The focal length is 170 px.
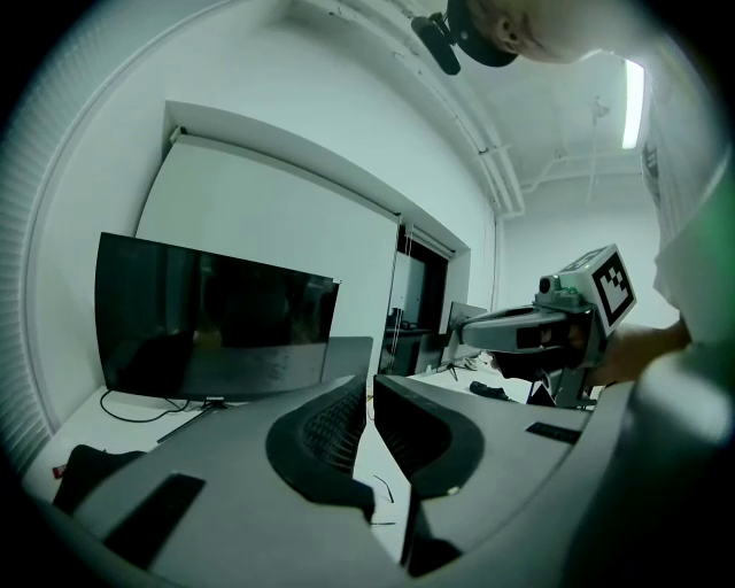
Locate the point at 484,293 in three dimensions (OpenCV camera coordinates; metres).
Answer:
(1.465, 0.009, 1.945)

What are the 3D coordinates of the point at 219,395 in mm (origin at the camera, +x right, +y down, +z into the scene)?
(-383, 268, 328)

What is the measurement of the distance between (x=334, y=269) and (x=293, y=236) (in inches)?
10.21

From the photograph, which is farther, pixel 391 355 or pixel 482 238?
pixel 482 238

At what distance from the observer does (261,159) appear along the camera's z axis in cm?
59.8

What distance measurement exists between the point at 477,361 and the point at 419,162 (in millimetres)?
1698

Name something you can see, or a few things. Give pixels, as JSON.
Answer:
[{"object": "glasses", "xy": [383, 489]}]

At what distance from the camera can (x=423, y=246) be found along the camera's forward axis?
4.751 ft

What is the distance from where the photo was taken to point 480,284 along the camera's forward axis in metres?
1.826

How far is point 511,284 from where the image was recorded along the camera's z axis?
7.304 ft

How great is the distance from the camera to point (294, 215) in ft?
2.376

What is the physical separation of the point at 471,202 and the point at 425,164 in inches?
36.66

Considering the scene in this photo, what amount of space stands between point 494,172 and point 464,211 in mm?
876

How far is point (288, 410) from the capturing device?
0.061 m

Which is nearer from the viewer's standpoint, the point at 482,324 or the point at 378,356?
the point at 482,324

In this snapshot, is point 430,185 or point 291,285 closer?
point 291,285

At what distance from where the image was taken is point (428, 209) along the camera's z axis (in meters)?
1.112

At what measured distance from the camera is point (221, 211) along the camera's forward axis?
21.15 inches
